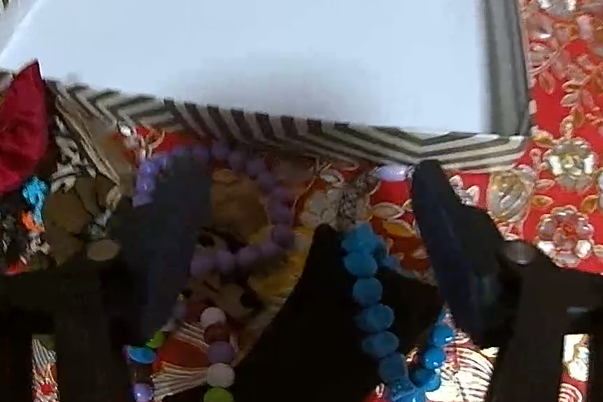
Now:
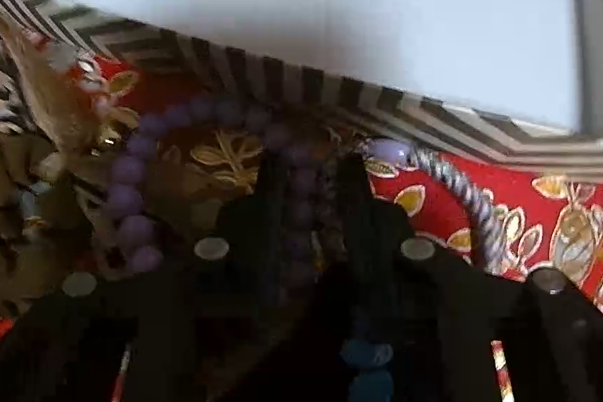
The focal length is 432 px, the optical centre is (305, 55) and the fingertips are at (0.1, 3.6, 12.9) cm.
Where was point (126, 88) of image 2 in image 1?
[157, 142]
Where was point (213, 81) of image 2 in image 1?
[204, 132]
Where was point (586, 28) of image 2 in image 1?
[497, 39]
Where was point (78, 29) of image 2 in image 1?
[107, 106]
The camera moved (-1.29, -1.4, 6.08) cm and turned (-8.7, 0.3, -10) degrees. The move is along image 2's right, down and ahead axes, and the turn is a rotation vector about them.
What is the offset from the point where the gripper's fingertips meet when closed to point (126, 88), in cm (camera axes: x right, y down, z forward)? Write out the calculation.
Same point in image 1: (157, 142)
Lens distortion: small
With the camera's turn undone = (157, 142) rotated by (8.7, -0.3, 10) degrees = (150, 49)
Shift in y = 49 - 88 = -39 px
Pixels from centre = 49 - 55 = -6 px
Depth = (focal length * move down - pixels from centre * move ahead) / shift = (432 * (-1.4) - (-6) * 6.08) / (-39) = (-604.8 - (-36.48)) / (-39) = -568.32 / (-39) = 14.6 cm
Right of the camera: about -6.5 cm
Down from the camera: about 1.2 cm
Offset = (right, down, depth) - fingertips = (-6.5, 1.2, 14.6) - (0.1, 3.6, 12.9) = (-6.6, -2.4, 1.7) cm
Between the fingers? no
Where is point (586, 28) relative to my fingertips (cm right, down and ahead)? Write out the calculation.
Same point in image 1: (497, 39)
Lens distortion: too large to triangulate
Depth by eye: about 15.5 cm
Right of the camera: about 11.9 cm
Down from the camera: about -1.1 cm
Offset = (right, down, depth) - fingertips = (11.9, -1.1, 15.5) - (0.1, 3.6, 12.9) = (11.8, -4.7, 2.6) cm
Between the fingers? no
